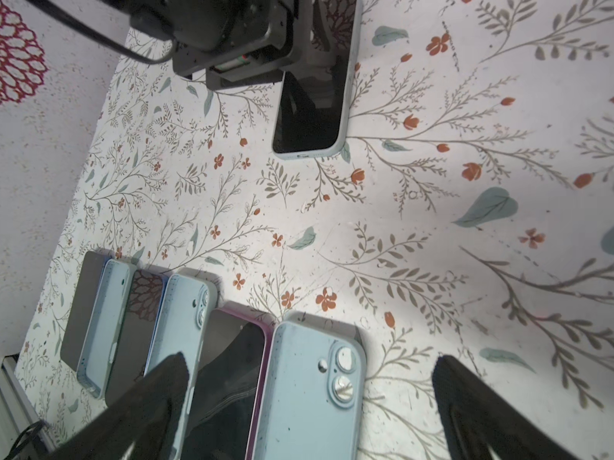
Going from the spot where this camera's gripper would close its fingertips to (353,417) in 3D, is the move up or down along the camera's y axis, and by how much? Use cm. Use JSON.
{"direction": "down", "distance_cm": 6.7}

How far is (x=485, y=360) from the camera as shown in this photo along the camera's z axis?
0.143 meters

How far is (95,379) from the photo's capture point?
334 millimetres

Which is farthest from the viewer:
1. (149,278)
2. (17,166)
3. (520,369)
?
(17,166)

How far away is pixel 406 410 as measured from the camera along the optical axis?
15.8 cm

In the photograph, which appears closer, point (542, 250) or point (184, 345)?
point (542, 250)

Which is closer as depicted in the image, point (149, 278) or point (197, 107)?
point (149, 278)

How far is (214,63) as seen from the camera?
0.564 feet

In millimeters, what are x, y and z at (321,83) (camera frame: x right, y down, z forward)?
(14, -124, 229)

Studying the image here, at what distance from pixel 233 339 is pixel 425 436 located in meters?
0.153

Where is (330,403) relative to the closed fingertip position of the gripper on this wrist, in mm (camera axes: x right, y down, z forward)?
(16, 65, 86)

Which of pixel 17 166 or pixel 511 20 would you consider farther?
pixel 17 166

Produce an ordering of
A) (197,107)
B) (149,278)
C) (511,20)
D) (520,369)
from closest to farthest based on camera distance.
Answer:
(520,369)
(511,20)
(149,278)
(197,107)

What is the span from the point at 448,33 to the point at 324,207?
6.08 inches

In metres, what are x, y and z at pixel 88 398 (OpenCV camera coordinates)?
(-0.277, 0.200, 0.337)

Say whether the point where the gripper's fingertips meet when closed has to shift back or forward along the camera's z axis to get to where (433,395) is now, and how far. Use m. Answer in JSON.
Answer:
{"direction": "forward", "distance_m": 0.057}

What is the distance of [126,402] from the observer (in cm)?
7.1

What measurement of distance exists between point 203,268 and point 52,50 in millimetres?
570

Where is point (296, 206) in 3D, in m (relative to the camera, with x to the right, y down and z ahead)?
(-0.009, -0.020, 0.231)

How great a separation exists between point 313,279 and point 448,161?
12.7cm

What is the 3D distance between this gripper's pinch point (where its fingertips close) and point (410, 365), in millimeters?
97

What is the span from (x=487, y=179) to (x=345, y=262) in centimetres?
10.7

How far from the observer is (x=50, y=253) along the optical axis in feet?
1.768

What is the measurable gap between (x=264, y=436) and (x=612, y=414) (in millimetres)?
206

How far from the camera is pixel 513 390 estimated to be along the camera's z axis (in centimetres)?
13.5

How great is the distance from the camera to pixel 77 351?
1.183 ft

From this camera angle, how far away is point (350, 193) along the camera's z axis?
0.206 meters
